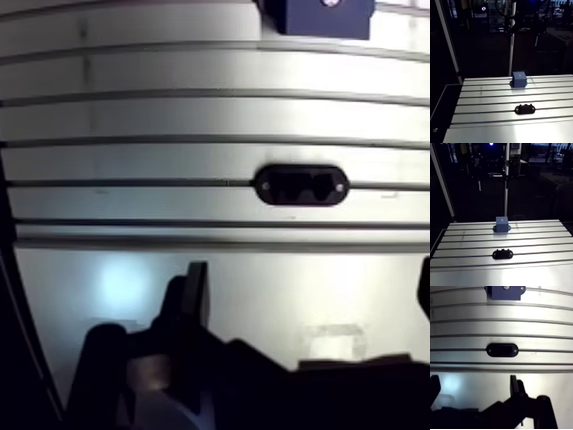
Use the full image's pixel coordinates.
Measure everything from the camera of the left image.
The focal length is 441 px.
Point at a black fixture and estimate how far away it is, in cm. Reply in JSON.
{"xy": [301, 184], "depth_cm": 47.1}
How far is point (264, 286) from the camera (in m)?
0.53
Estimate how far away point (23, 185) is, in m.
0.49
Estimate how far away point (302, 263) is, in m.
0.51
